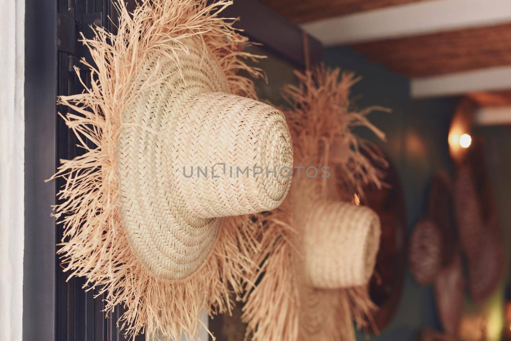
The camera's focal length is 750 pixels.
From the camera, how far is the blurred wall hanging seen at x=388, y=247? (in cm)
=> Its depth is about 238.9 cm.
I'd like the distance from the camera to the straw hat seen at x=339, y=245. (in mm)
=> 1415 mm.
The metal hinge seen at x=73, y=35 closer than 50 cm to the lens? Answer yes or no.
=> no
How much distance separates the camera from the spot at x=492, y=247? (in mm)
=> That's 3381 mm.
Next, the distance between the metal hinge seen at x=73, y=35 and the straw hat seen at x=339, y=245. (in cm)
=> approx 64.2 cm
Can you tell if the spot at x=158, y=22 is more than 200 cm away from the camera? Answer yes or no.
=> no
